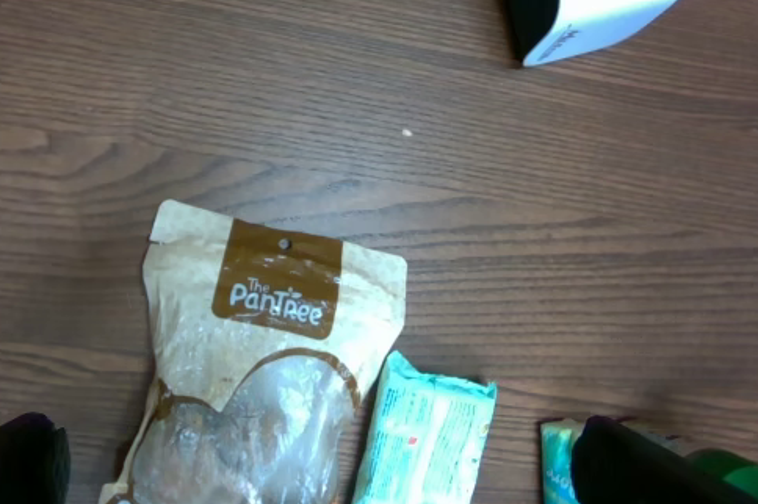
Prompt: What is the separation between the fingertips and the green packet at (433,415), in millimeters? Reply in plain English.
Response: Distance from the claw tips to the green packet at (433,415) is estimated at 230 mm.

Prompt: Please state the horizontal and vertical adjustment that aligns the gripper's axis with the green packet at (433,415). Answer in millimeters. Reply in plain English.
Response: The alignment correction needed for the green packet at (433,415) in the tool frame is 77 mm right and 142 mm down.

